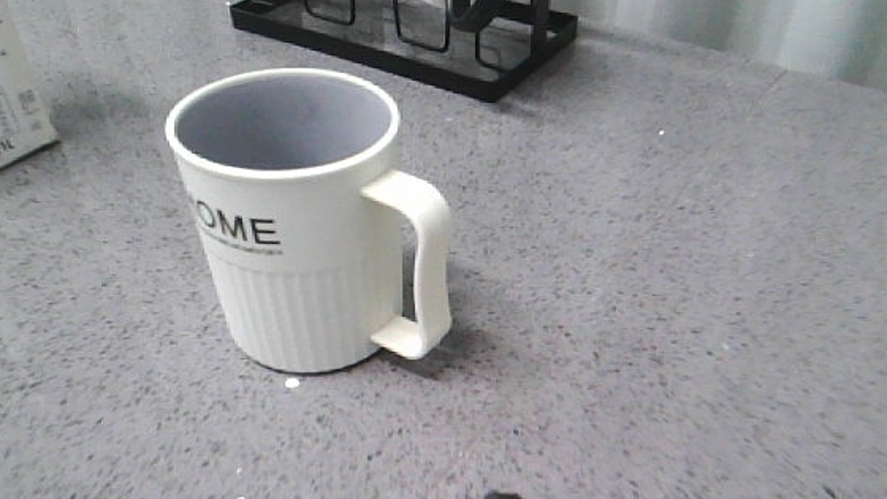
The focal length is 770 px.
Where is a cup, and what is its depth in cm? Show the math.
Location: (287, 152)
Edges: (274, 69), (367, 357)
Span in pixels = √((367 − 274)² + (357 − 69)²) = 303 px
Physical span ≈ 11.5 cm
Depth = focal length × physical span / span in pixels = 770 × 11.5 / 303 = 29.2 cm
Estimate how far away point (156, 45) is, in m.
0.58
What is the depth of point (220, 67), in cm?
54.7
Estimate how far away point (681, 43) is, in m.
0.58
